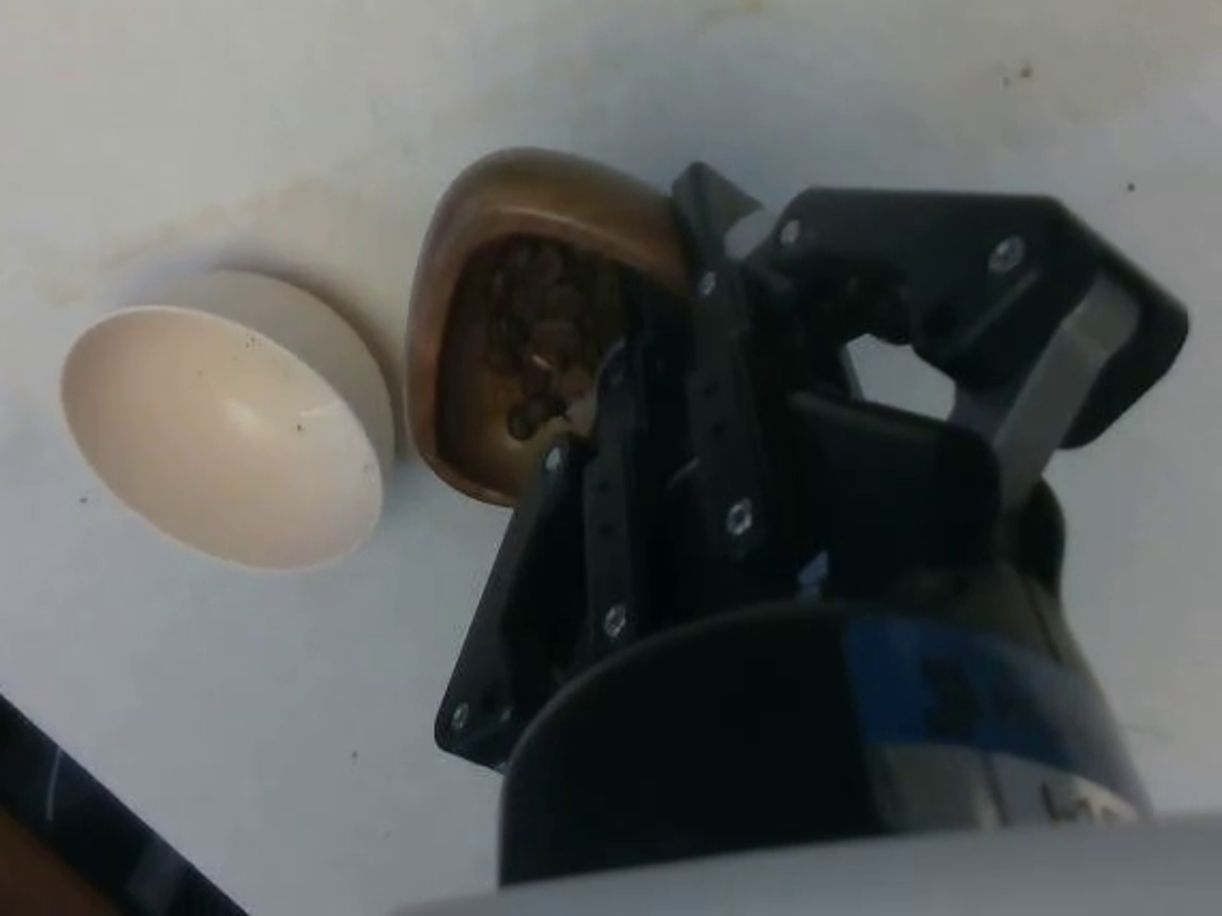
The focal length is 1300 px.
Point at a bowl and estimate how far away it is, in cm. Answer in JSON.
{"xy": [230, 441], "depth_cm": 50.1}
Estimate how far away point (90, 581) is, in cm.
61.5
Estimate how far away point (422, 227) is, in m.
0.428
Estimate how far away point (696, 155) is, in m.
0.383
